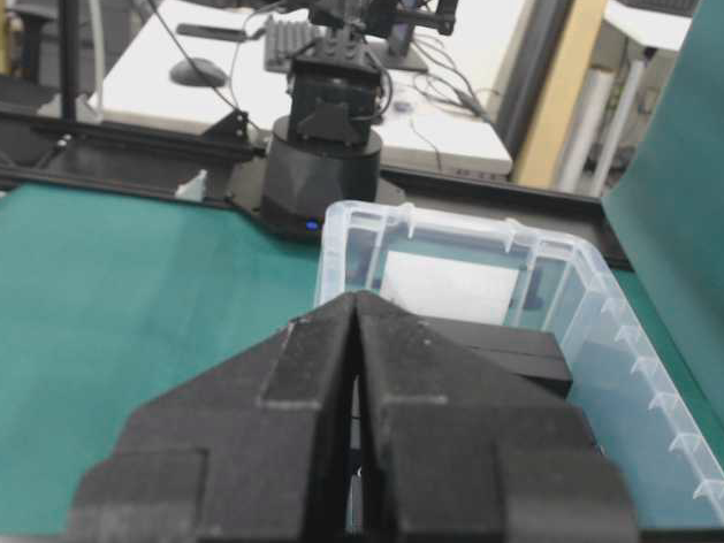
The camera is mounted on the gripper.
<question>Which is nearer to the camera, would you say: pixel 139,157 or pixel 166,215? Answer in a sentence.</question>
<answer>Of pixel 139,157 and pixel 166,215, the lower depth value goes to pixel 166,215.</answer>
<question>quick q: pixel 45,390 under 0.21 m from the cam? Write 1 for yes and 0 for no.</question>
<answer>0</answer>
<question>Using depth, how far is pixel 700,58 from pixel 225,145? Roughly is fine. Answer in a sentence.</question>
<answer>Pixel 700,58 and pixel 225,145 sit about 0.51 m from each other.</answer>
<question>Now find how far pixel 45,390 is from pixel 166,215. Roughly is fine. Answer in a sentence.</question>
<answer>The 3D distance between pixel 166,215 and pixel 45,390 comes to 0.27 m.</answer>
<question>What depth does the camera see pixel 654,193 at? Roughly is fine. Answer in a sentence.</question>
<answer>Measured from the camera, pixel 654,193 is 0.78 m away.</answer>
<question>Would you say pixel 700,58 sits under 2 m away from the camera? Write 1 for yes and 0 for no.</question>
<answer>1</answer>
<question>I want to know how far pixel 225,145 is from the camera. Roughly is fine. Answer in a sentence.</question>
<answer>The estimated depth of pixel 225,145 from the camera is 0.87 m.</answer>
